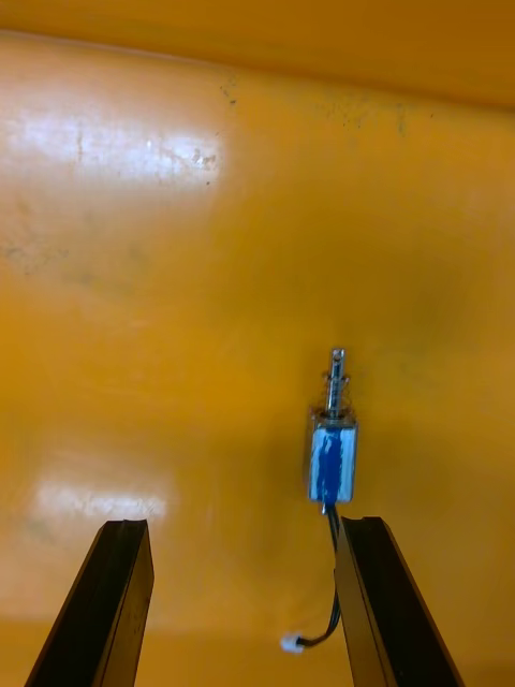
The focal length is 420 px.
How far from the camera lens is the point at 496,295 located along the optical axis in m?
0.141

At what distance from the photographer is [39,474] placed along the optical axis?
156mm

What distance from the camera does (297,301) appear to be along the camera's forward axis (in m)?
0.141

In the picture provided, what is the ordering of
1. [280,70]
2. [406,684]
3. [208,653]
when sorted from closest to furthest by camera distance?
[406,684] → [280,70] → [208,653]

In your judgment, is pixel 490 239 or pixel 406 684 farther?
pixel 490 239

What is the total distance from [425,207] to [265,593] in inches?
6.27

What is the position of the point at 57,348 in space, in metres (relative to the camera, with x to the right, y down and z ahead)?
(-0.065, 0.005, 0.144)

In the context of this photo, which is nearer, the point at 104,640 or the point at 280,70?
the point at 104,640

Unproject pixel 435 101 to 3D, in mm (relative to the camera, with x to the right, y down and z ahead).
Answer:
(56, -69, 125)

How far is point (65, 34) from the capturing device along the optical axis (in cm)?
12.0

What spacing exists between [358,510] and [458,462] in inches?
1.64

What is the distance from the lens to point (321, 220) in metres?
0.134

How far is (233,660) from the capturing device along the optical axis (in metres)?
0.181

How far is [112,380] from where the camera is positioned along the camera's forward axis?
14.7cm

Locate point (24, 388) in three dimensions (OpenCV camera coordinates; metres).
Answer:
(-0.079, 0.019, 0.148)

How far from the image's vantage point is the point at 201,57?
0.399 feet

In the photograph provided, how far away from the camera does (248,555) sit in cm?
16.7

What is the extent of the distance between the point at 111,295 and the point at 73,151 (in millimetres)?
45

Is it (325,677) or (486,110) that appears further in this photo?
(325,677)

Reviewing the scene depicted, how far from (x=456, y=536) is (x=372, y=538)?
98mm

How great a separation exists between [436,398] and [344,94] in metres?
0.105

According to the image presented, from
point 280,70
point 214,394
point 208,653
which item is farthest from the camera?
point 208,653

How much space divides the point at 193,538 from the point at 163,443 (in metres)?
0.043
